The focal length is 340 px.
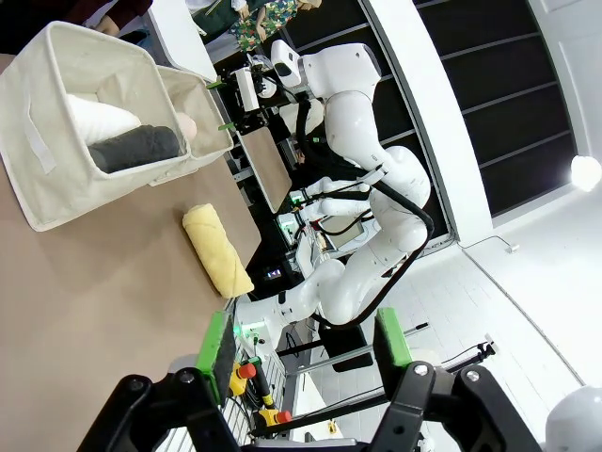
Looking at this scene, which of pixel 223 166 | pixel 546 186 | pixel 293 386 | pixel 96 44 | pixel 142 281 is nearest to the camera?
pixel 96 44

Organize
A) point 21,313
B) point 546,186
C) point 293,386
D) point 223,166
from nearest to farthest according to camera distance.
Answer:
1. point 21,313
2. point 223,166
3. point 293,386
4. point 546,186

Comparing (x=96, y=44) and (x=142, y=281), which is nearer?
(x=96, y=44)

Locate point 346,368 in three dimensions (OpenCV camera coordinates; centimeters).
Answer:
(38.4, 113.8, 266.2)

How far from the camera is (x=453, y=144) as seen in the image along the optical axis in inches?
153.44

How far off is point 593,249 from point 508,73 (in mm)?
2448

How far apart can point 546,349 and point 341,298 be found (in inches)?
96.96

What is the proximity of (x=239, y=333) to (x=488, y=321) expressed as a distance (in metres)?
2.82

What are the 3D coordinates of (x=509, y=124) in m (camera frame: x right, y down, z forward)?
(2.780, -1.413, 3.803)

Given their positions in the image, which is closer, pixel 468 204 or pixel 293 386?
pixel 293 386

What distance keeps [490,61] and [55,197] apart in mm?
4723

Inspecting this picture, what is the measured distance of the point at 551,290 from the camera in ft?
9.04

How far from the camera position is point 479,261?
3868 millimetres

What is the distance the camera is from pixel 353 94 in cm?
59.3

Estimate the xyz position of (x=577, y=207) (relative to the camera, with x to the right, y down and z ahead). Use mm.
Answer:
(3845, -326, 3626)

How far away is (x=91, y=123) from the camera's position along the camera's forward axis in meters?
0.40

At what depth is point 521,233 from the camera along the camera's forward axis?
388.9 centimetres

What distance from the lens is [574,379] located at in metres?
1.82

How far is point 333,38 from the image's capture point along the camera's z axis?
3.65 meters

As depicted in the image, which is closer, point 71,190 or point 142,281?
point 71,190

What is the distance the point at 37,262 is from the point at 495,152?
4.77m

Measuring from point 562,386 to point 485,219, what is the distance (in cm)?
277.1

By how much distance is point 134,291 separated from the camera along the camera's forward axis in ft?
1.58
